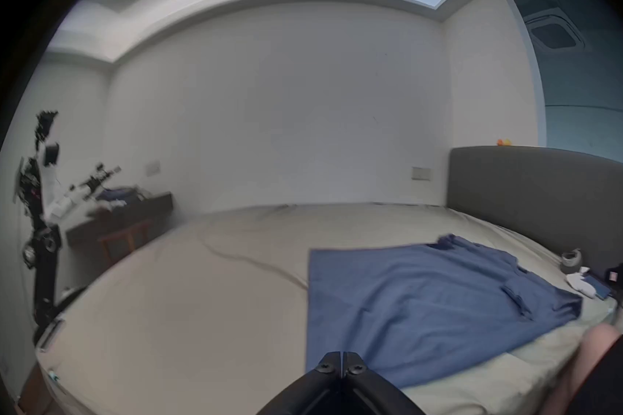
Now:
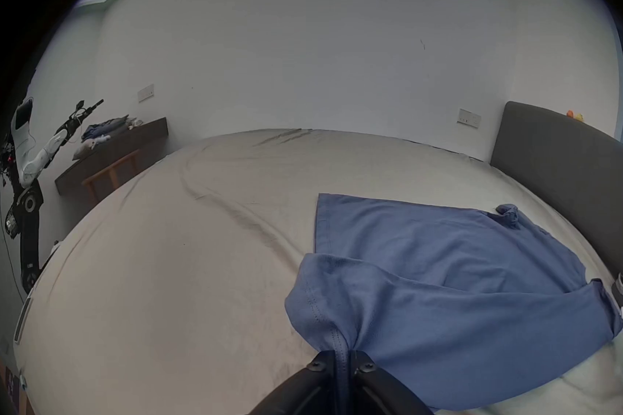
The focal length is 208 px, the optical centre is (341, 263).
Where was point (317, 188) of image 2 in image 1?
[308, 245]
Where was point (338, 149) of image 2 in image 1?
[320, 218]
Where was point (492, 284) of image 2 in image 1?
[422, 278]
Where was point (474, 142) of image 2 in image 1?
[429, 192]
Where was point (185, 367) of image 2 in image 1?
[251, 328]
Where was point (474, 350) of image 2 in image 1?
[407, 303]
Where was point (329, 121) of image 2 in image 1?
[309, 196]
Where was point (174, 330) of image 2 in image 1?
[240, 315]
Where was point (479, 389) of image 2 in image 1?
[412, 318]
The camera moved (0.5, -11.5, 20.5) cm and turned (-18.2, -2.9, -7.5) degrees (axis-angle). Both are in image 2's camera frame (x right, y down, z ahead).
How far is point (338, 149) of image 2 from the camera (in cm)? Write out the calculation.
Match in image 1: (320, 218)
Lens distortion: too large to triangulate
Estimated depth ≈ 70.6 cm
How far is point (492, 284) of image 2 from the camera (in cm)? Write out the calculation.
Match in image 1: (422, 278)
Lens distortion: too large to triangulate
Estimated depth ≈ 24.5 cm
